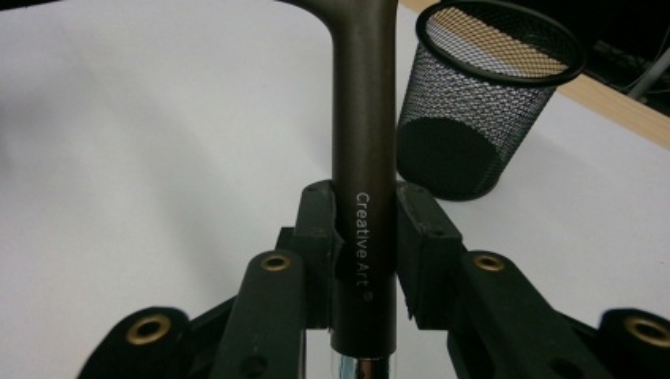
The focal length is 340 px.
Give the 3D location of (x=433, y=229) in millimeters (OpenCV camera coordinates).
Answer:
(21, 8, 73)

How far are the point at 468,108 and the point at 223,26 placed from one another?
0.984 feet

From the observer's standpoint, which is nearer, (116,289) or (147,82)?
(116,289)

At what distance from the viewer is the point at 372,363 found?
7.7cm

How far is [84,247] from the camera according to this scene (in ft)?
0.656

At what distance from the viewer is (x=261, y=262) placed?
0.070 meters

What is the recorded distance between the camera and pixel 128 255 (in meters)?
0.198

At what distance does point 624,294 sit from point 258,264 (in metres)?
0.233

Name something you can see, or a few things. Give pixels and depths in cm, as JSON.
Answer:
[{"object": "cup", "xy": [487, 101], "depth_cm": 17.5}]

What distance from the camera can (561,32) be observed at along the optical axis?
0.190 meters

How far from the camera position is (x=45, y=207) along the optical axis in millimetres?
215

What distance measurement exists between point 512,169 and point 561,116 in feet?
0.314

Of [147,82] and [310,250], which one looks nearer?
[310,250]

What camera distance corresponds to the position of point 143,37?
34.6 cm

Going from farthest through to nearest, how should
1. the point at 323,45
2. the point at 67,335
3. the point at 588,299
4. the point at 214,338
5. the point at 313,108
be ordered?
the point at 323,45
the point at 313,108
the point at 588,299
the point at 67,335
the point at 214,338

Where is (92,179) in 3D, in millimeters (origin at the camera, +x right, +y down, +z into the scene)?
(-164, -7, 232)

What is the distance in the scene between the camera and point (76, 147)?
24.8cm

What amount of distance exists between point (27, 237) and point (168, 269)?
0.089 meters
